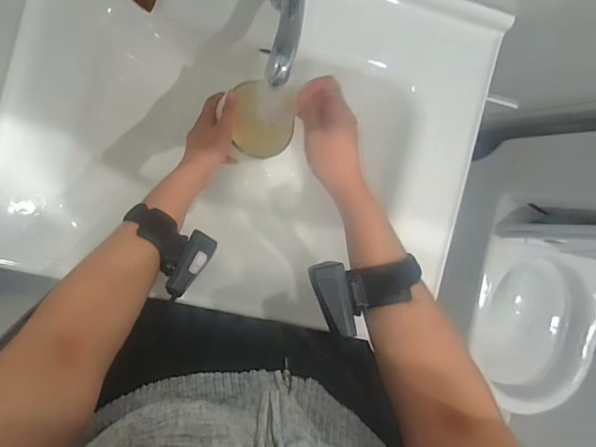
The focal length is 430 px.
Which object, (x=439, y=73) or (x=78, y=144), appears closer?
(x=78, y=144)

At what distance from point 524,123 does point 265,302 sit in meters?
0.840

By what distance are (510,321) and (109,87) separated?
1.251m

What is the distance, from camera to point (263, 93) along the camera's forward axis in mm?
471

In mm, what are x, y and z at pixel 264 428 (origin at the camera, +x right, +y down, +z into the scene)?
(-23, 121, 274)

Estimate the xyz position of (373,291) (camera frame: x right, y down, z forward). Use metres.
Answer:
(0.067, 0.060, 0.423)

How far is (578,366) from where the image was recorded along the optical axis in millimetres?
1280

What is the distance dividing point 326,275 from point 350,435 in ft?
0.438

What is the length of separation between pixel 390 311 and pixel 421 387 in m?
0.063

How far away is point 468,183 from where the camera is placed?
3.874 ft

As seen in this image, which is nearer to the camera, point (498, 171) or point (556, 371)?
point (498, 171)

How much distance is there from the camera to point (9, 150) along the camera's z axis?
0.462 metres

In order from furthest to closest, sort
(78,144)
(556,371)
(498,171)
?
1. (556,371)
2. (498,171)
3. (78,144)

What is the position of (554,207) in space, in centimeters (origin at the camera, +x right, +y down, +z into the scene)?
(57.5, -4.5, 108.3)

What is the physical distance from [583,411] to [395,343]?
1721 mm

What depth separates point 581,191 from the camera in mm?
1013

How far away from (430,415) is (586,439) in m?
1.740

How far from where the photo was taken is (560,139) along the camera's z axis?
40.68 inches

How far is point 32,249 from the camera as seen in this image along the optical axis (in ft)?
1.616

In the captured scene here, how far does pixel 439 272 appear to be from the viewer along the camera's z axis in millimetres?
631

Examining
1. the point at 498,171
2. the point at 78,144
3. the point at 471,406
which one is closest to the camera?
the point at 471,406

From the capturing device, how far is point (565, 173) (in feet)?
3.412

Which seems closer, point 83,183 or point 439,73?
point 83,183
